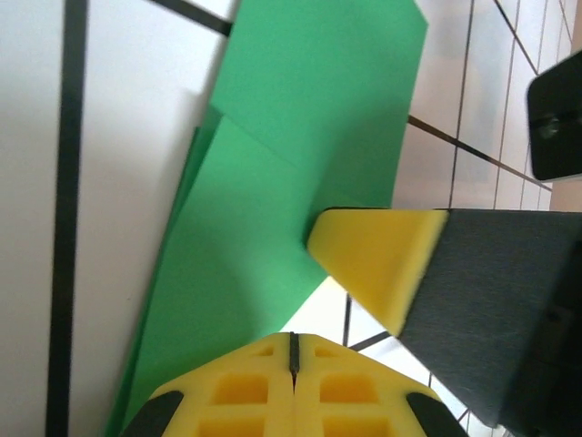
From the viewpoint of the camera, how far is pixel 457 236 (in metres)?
0.091

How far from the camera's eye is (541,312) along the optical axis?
89 millimetres

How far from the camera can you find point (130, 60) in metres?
0.072

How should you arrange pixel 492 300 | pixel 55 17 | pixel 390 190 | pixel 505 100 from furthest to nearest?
pixel 505 100 → pixel 390 190 → pixel 492 300 → pixel 55 17

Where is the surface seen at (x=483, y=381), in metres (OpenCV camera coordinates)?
(0.048, 0.040, 0.089)

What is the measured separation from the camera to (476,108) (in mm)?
230

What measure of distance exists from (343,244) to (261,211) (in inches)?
1.03

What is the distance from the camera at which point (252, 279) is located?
102 mm

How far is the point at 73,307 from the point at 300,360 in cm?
4.7

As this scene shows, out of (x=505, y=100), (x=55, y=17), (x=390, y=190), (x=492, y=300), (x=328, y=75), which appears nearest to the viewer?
(x=55, y=17)

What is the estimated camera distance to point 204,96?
0.085 m

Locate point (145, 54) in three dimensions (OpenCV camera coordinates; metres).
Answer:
(-0.030, -0.035, 0.074)

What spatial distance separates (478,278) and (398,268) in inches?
0.77

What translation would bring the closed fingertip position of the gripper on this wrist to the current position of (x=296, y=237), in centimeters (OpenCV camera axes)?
(0.1, -2.9, 2.0)

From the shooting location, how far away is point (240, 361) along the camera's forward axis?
7.5 centimetres

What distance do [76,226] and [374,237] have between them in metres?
0.072

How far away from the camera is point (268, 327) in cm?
10.9

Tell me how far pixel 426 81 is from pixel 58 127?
0.527ft

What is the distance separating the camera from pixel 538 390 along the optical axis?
0.304 ft

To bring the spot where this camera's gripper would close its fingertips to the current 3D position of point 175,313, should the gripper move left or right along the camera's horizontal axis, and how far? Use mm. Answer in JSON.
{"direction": "left", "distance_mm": 29}

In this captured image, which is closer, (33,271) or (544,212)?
(33,271)

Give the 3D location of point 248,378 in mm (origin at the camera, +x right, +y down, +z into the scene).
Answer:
(-8, 31, 72)

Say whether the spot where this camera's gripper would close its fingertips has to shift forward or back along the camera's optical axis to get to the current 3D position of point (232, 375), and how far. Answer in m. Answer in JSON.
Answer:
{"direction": "back", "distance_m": 0.022}

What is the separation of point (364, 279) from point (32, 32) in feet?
0.291

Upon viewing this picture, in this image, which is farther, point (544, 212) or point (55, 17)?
point (544, 212)

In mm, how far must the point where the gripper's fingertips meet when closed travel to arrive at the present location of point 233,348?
18

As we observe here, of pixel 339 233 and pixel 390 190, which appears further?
pixel 390 190
